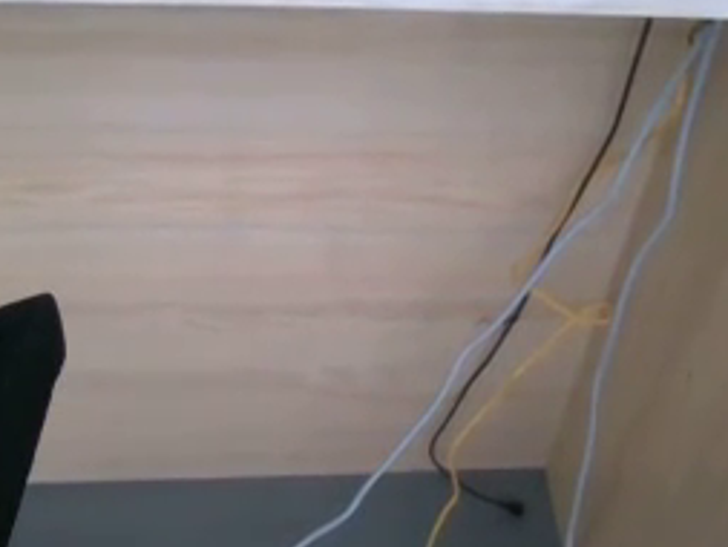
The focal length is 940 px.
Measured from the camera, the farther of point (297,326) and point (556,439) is point (556,439).
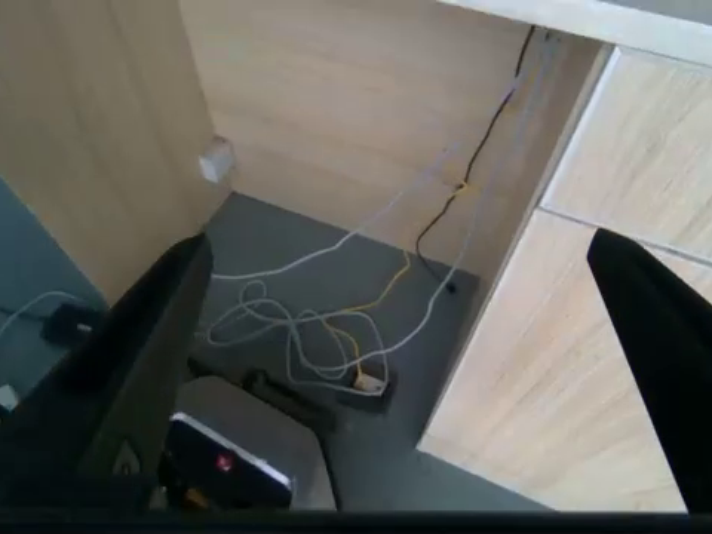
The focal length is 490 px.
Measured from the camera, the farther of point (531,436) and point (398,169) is point (398,169).
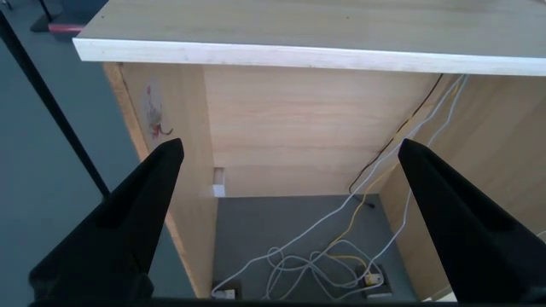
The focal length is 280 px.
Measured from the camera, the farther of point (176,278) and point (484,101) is point (176,278).
